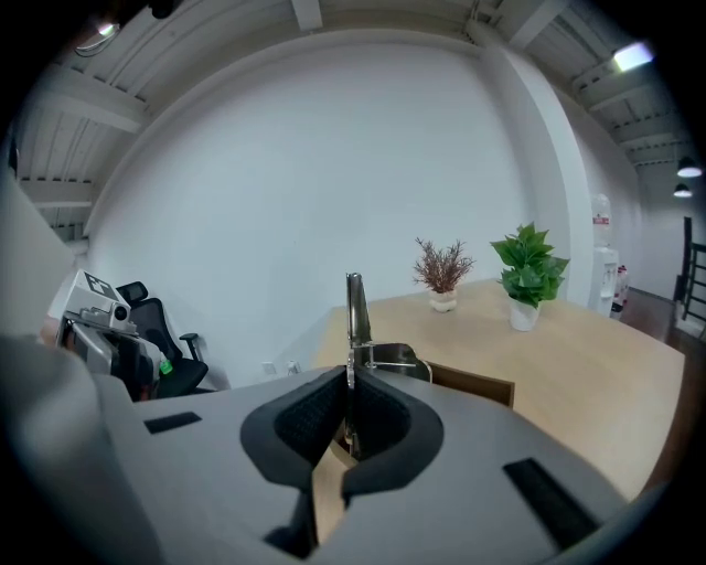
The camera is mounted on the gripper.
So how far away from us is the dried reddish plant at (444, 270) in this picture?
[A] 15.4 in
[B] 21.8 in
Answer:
B
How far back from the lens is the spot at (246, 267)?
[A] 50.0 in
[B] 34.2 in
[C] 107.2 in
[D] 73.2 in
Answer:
B
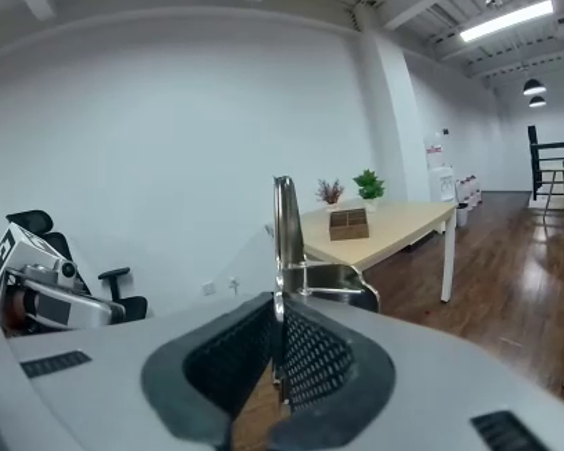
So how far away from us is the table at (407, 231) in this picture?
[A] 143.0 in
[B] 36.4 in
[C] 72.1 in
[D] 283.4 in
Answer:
B
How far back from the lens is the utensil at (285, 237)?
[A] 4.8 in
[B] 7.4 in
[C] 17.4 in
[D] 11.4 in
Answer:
A
